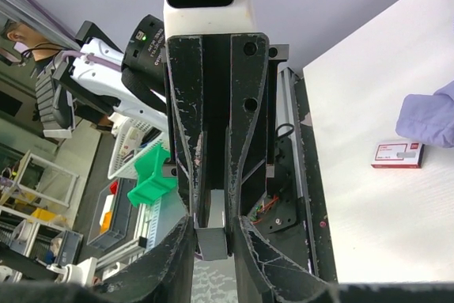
Input: How far does the red-and-white box lie from the point of view of this shot?
Output: 0.487 m
Input: Check the length of the red-and-white box.
Output: 0.063 m
